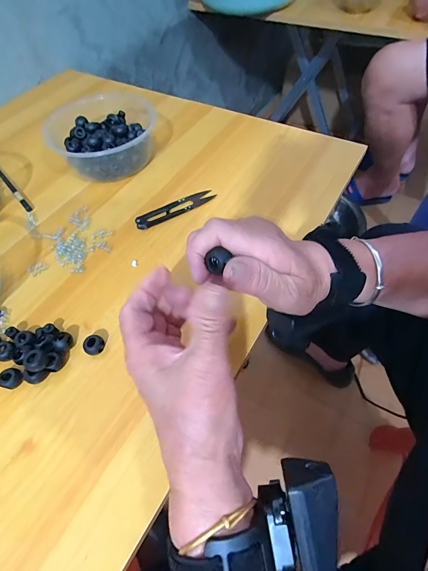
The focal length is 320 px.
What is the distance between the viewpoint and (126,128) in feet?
1.379

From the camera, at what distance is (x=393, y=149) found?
0.780m

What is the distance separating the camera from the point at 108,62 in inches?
26.05

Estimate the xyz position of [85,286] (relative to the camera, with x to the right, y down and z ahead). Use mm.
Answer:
(-131, 1, 324)

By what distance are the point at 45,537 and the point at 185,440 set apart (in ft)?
0.468

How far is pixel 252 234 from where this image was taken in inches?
7.58

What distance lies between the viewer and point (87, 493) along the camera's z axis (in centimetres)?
22.4

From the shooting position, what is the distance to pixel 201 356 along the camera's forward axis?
167 mm

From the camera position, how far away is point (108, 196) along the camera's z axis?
397 mm

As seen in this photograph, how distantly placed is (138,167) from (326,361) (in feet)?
1.761

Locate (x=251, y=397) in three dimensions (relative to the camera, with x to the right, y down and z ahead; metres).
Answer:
(0.085, 0.254, 0.721)

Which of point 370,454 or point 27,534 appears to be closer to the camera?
point 27,534

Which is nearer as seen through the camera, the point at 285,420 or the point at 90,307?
the point at 90,307

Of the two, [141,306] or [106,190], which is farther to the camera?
[106,190]

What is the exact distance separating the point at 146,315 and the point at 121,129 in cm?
31.2

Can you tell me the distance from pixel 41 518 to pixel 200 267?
20.6 cm

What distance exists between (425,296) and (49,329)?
12.82 inches

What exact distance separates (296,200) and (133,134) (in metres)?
0.235

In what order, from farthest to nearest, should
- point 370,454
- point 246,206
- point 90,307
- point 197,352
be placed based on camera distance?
point 370,454, point 246,206, point 90,307, point 197,352

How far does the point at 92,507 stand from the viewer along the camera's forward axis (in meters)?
0.219

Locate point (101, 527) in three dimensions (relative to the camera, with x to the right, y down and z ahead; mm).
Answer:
(-75, 162, 212)

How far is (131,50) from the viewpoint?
2.346ft

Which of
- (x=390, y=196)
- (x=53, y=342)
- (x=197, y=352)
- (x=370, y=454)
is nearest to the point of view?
(x=197, y=352)
